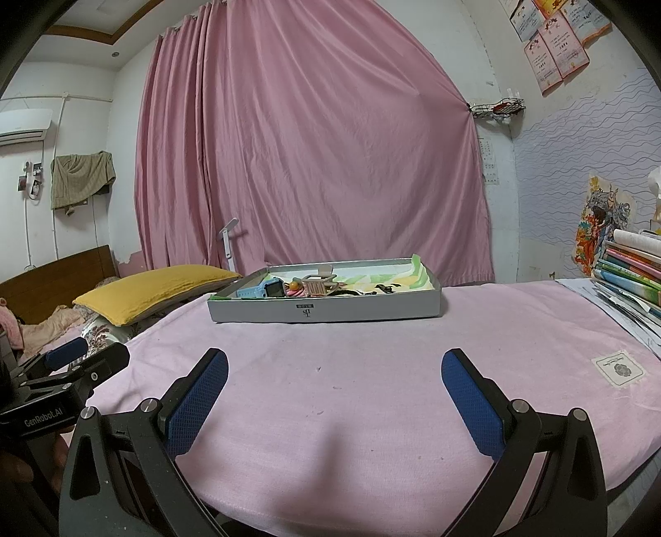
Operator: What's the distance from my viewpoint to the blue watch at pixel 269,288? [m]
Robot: 0.417 m
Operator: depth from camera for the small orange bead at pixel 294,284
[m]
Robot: 0.486 m
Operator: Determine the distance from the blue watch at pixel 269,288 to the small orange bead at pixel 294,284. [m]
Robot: 0.077 m
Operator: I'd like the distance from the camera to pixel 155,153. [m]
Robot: 1.429 m
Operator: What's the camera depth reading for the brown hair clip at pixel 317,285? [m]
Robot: 0.447 m
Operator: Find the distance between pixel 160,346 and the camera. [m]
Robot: 0.306 m
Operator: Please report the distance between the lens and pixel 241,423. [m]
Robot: 0.176 m
